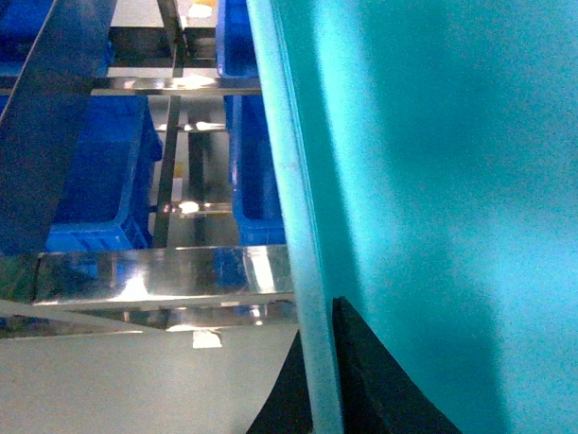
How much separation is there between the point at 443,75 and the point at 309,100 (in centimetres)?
6.0

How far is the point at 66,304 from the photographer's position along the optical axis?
0.836 feet

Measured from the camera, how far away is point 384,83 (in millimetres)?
163

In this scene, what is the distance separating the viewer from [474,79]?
0.165 meters

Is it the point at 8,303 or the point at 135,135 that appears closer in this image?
the point at 8,303

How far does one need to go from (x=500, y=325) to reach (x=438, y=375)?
3.1 centimetres

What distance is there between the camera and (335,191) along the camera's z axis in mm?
149

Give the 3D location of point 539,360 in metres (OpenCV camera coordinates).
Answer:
(0.095, 0.055, 0.143)

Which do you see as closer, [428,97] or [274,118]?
[274,118]

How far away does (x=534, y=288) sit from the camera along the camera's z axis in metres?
0.148

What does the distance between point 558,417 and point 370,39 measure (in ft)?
0.546

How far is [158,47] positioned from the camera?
949mm

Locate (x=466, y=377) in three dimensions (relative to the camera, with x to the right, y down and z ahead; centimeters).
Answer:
(6.6, 6.0, 14.0)

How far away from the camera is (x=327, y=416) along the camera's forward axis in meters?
0.068

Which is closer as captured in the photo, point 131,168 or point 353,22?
point 353,22

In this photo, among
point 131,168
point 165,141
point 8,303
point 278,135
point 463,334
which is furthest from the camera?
point 165,141

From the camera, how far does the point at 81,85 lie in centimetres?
37.7

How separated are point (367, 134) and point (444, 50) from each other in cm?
5.3

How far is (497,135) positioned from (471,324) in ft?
0.260

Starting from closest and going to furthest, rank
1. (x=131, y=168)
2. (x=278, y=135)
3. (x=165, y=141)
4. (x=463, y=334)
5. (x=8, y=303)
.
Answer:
(x=278, y=135) → (x=463, y=334) → (x=8, y=303) → (x=131, y=168) → (x=165, y=141)

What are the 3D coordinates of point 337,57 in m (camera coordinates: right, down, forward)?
(0.020, -0.067, 0.162)

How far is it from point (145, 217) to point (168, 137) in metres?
0.226

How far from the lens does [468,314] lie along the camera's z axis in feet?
0.474
